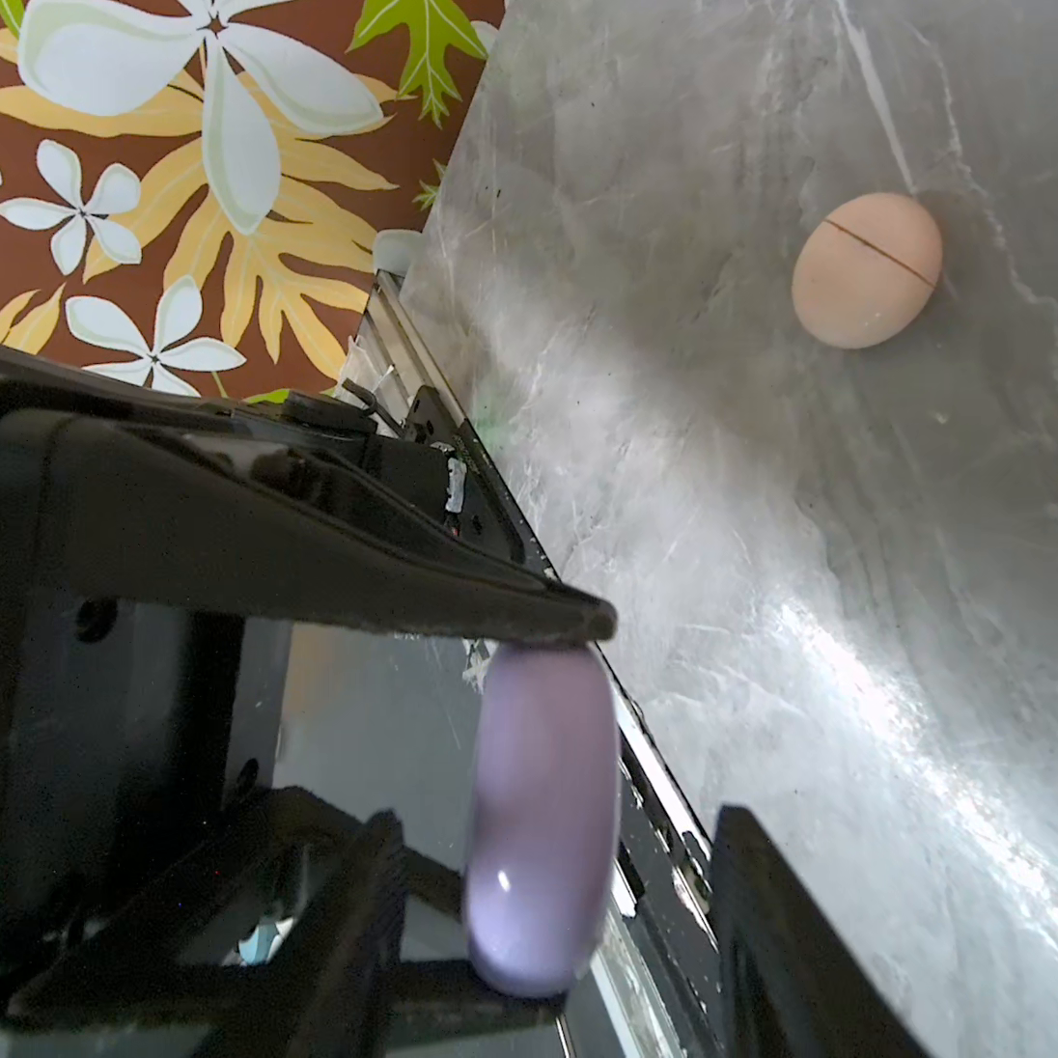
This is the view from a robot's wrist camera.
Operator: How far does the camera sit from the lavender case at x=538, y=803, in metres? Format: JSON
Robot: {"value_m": 0.087}
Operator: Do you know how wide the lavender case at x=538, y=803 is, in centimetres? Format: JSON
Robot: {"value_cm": 2.0}
